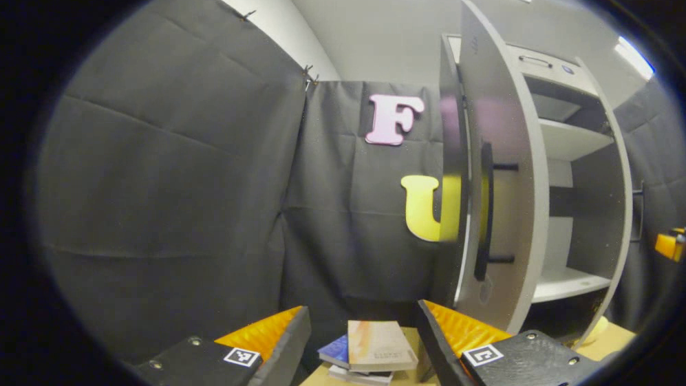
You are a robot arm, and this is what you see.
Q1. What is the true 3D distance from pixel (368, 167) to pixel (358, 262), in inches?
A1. 15.8in

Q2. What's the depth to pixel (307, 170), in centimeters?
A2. 84.2cm

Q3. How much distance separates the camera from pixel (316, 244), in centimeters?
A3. 80.4cm

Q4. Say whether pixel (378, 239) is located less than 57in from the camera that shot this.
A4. yes

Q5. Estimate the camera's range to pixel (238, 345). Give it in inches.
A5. 3.2in

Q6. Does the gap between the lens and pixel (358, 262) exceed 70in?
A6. no

